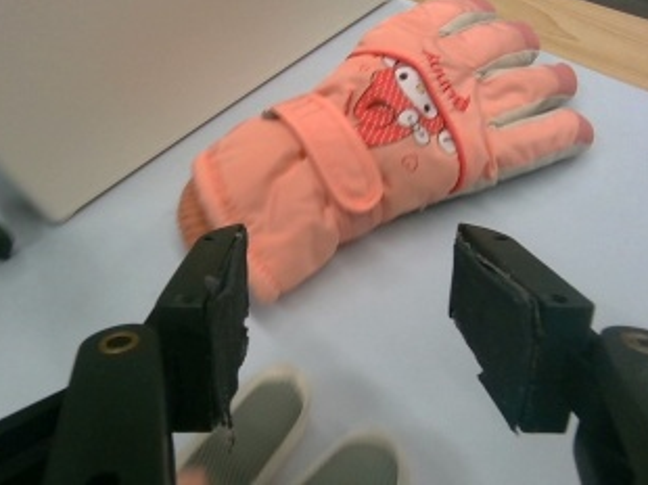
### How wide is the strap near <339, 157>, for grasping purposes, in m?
0.022

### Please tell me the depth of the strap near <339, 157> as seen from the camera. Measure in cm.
19.1

